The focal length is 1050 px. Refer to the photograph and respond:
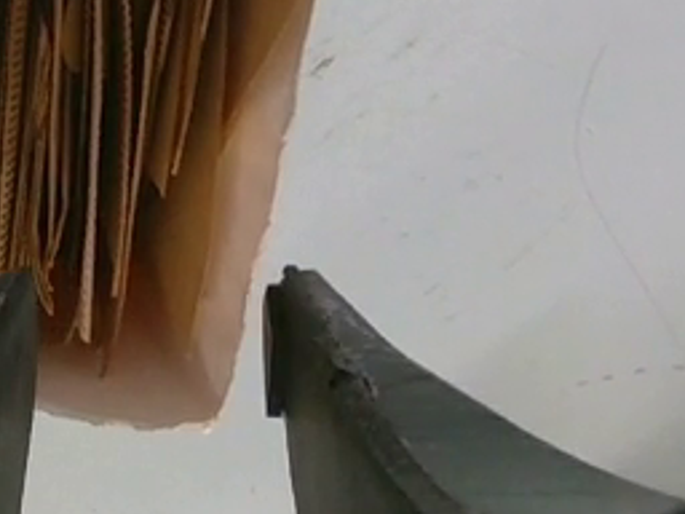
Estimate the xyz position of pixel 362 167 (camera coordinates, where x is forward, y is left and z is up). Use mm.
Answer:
(338, -6, 29)

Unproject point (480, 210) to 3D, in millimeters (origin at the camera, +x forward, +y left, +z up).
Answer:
(365, -45, 16)

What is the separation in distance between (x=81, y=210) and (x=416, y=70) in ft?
0.571

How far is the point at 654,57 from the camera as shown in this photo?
37.8cm

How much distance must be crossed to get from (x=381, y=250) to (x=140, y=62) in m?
0.180

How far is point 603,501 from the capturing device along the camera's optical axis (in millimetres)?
78

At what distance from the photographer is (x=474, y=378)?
1.279 ft

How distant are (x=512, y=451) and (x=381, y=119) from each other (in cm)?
25.3

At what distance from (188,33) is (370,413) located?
0.102m

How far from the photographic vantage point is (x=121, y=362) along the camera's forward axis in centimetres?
19.1

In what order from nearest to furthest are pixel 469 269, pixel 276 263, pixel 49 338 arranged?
pixel 49 338
pixel 276 263
pixel 469 269

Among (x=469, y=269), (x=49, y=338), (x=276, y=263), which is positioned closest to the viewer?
(x=49, y=338)

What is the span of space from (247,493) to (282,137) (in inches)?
8.23

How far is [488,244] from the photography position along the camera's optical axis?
37.2 cm

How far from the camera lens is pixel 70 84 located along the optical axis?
18.0 cm

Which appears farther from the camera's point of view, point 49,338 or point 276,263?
point 276,263

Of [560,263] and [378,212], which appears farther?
[560,263]

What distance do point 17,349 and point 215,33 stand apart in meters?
0.077

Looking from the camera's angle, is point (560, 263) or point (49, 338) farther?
point (560, 263)

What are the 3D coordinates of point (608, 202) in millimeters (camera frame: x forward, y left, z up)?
(391, -93, 20)

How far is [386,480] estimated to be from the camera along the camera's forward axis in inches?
3.29

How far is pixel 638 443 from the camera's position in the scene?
1.440 feet

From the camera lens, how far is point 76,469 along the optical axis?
32.7 centimetres
